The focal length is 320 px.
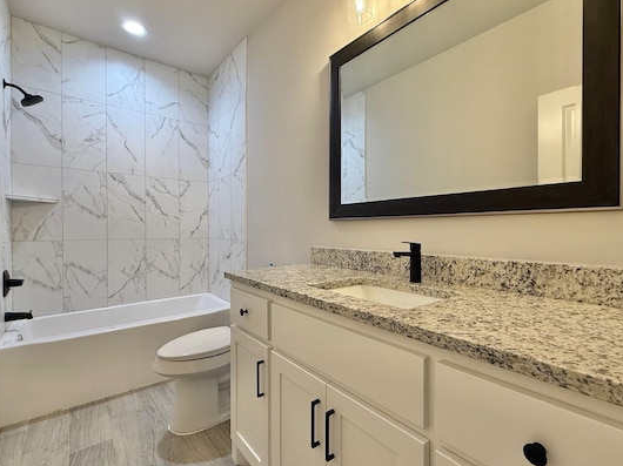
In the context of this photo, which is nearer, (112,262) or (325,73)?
(325,73)

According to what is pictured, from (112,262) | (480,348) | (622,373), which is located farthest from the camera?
(112,262)

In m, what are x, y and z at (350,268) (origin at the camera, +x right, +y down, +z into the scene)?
(0.20, 0.17, 1.56)

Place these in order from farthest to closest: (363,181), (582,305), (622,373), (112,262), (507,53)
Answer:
(112,262) → (363,181) → (507,53) → (582,305) → (622,373)

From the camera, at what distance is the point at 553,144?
3.02 ft

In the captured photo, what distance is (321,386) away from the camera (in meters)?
0.93

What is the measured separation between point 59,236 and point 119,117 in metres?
1.09

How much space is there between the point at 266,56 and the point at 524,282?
217cm

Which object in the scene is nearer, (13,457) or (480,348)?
(480,348)

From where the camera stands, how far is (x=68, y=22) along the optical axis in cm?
243

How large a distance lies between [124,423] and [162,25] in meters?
2.67

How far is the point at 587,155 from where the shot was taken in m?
0.83

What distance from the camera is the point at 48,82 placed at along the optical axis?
2525 mm

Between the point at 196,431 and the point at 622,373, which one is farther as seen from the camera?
the point at 196,431

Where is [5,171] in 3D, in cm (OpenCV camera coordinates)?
(-202, -41, 222)

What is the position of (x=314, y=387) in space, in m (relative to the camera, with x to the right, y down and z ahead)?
(0.01, 0.46, 0.96)

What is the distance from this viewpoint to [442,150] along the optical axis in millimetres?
1234

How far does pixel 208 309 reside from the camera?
9.76 ft

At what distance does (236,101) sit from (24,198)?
5.39ft

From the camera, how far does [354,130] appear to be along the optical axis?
1.58 metres

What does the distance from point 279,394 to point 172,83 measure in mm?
3012

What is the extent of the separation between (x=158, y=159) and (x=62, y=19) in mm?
1134

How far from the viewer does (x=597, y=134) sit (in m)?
0.81
